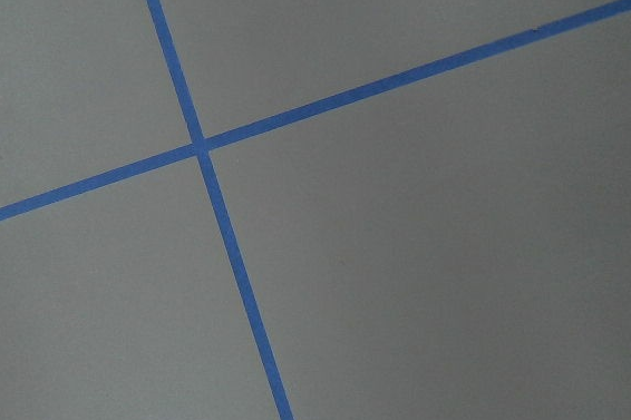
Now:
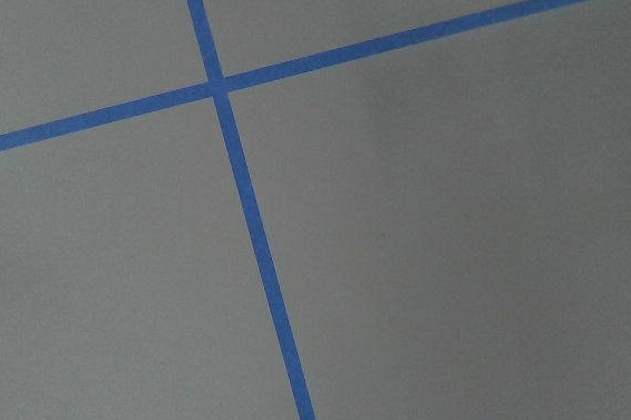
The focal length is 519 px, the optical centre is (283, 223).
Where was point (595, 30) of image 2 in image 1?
[527, 75]
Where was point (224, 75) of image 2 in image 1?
[205, 136]
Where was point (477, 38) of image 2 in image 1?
[418, 91]
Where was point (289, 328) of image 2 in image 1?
[267, 342]
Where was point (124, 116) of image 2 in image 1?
[127, 175]
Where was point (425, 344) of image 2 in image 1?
[382, 354]
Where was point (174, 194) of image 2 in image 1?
[169, 236]
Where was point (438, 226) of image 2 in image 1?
[390, 254]
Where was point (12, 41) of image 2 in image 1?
[38, 120]
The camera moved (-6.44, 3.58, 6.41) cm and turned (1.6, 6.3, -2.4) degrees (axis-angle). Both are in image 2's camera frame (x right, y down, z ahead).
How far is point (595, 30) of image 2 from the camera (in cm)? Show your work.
In image 1: (527, 75)
Lens distortion: small
Without the rotation = (527, 75) rotated by (-1.6, -6.3, 2.4) degrees = (464, 105)
Parallax in x = 464 − 595 = -131 px
Pixels from centre = 464 − 283 = 181 px
Depth = (focal length × move right − pixels from centre × move ahead) ÷ parallax = (519 × (-6.44) − 181 × 6.41) ÷ (-131) = (-3342.36 − 1160.21) ÷ (-131) = -4502.57 ÷ (-131) = 34.4 cm
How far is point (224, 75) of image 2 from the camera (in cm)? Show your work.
In image 1: (205, 136)
Lens distortion: small
Without the rotation = (205, 136) rotated by (-1.6, -6.3, 2.4) degrees = (149, 145)
Parallax in x = 149 − 224 = -75 px
Pixels from centre = 149 − 283 = -134 px
Depth = (focal length × move right − pixels from centre × move ahead) ÷ parallax = (519 × (-6.44) − (-134) × 6.41) ÷ (-75) = (-3342.36 − (-858.94)) ÷ (-75) = -2483.42 ÷ (-75) = 33.1 cm
